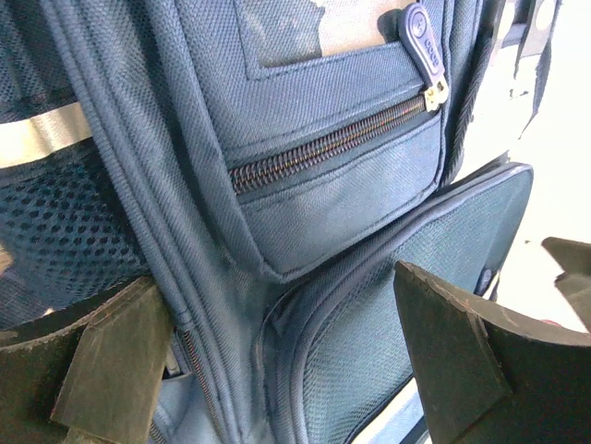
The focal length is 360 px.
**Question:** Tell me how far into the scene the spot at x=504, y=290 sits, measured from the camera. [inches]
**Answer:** 28.3 inches

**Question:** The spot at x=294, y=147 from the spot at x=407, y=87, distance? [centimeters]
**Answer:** 5.6 centimeters

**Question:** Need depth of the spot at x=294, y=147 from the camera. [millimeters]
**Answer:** 108 millimeters

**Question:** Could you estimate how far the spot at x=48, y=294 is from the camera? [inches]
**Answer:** 4.2 inches

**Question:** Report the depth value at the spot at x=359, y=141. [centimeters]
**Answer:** 12.5 centimeters

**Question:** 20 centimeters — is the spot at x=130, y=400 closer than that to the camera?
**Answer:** yes

